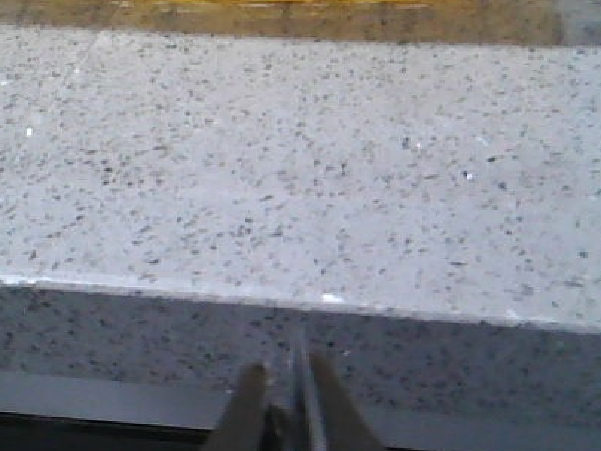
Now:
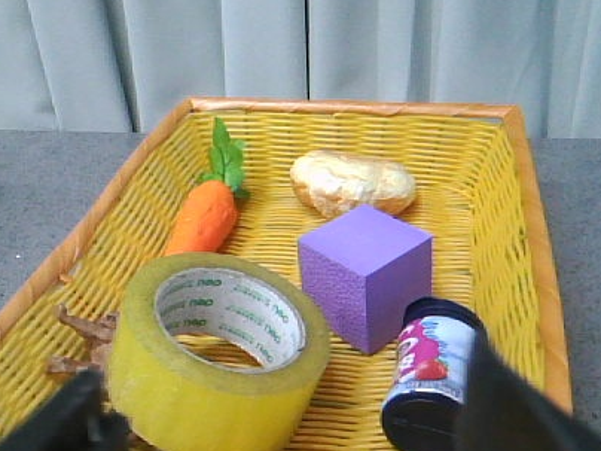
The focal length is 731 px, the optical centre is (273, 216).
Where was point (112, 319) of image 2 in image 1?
out of view
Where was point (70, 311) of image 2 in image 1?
out of view
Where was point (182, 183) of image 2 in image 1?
out of view
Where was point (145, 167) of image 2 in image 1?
out of view
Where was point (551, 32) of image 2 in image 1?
out of view
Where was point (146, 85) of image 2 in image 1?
out of view
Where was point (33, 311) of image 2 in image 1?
out of view
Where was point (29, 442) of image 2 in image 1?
on the gripper
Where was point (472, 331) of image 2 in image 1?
out of view
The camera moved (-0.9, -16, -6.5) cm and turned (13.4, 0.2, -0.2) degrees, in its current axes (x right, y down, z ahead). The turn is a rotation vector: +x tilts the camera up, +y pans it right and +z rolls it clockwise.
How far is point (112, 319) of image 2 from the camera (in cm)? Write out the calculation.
In image 1: out of view, so can't triangulate
Depth ~ 42.8 cm
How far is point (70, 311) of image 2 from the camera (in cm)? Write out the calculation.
In image 1: out of view, so can't triangulate
Depth ~ 44.9 cm
